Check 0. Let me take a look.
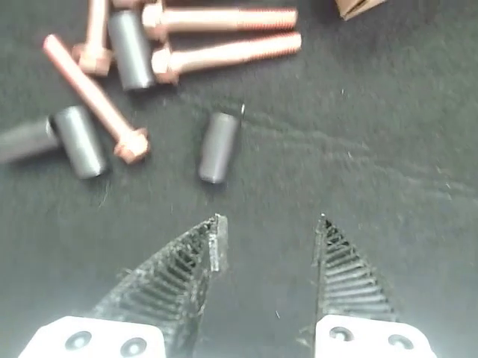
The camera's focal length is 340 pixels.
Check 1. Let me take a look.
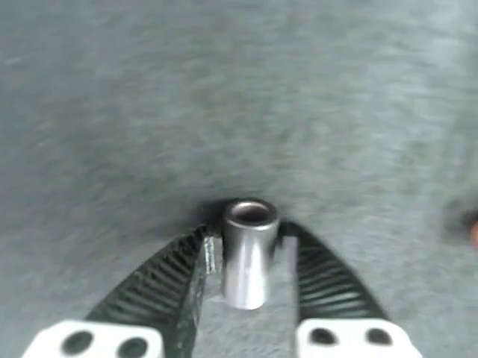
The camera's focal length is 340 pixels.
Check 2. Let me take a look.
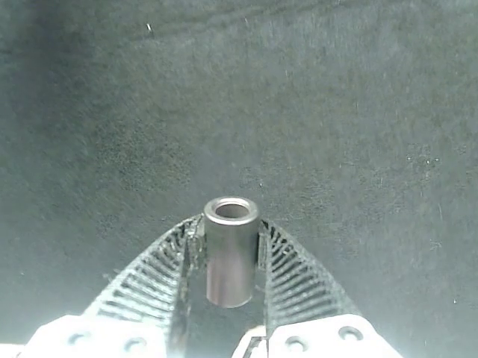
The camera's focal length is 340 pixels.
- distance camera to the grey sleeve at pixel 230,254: 121mm
